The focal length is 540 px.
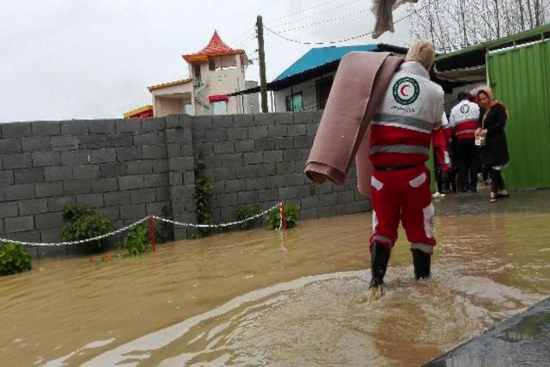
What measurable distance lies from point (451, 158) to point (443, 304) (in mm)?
7485

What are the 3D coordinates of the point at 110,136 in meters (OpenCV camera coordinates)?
(-2.37, -0.68, 7.83)

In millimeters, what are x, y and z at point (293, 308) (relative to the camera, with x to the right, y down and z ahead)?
(112, 773, 3367)

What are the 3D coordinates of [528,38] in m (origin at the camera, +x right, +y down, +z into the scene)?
(4.10, -2.34, 8.81)

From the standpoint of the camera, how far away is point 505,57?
29.5 feet

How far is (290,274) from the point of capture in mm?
4582

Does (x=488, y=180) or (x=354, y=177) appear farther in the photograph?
(x=488, y=180)

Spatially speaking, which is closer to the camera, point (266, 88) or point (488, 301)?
point (488, 301)

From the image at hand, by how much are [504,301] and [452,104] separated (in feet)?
48.0

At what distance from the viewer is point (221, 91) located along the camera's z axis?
121 feet

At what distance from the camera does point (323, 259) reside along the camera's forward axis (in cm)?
515

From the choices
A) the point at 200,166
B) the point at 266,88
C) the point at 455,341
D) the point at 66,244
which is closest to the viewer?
the point at 455,341

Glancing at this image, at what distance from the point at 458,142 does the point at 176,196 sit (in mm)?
5109

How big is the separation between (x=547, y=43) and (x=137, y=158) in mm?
6475

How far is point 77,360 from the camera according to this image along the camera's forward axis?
9.23ft

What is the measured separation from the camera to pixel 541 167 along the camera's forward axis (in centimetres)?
852

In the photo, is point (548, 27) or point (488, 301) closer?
point (488, 301)

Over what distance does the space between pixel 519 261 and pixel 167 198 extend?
17.3ft

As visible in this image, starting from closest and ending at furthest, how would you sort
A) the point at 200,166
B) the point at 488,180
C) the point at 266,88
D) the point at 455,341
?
the point at 455,341, the point at 200,166, the point at 488,180, the point at 266,88

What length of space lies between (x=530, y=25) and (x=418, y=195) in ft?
82.9

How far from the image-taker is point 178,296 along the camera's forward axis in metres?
4.08

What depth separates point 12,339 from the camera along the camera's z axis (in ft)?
11.1

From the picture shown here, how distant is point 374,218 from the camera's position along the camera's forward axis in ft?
11.8
